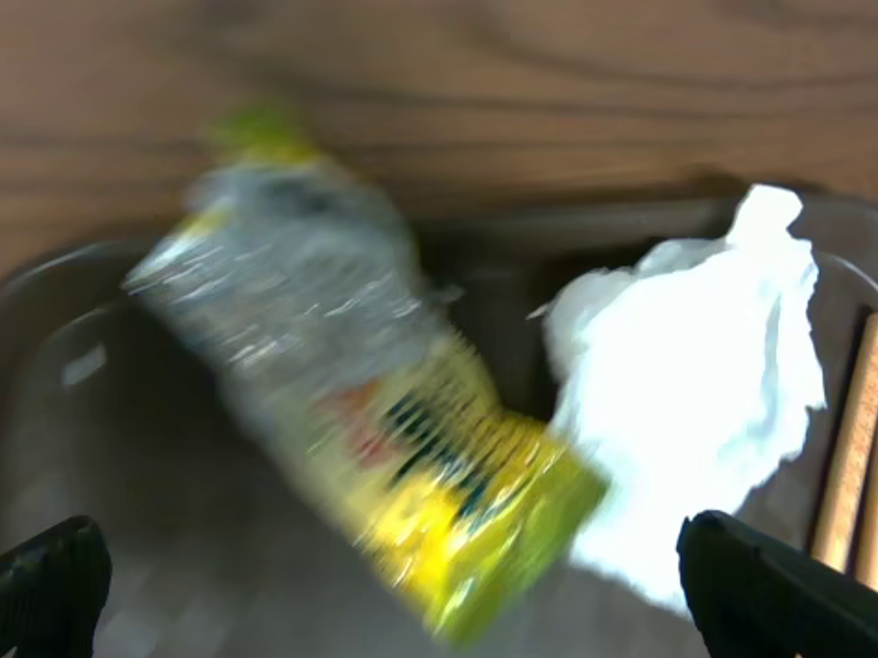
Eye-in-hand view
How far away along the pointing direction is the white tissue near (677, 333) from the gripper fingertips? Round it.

3 in from the fingertips.

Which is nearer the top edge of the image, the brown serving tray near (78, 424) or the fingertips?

The brown serving tray near (78, 424) is nearer the top of the image than the fingertips.

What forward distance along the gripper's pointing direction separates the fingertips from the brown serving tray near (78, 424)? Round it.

Something like 2 in.

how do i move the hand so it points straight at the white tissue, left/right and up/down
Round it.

The offset is 3 in to the right and 0 in up.

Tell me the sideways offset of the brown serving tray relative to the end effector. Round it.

Maybe 3 in to the left.

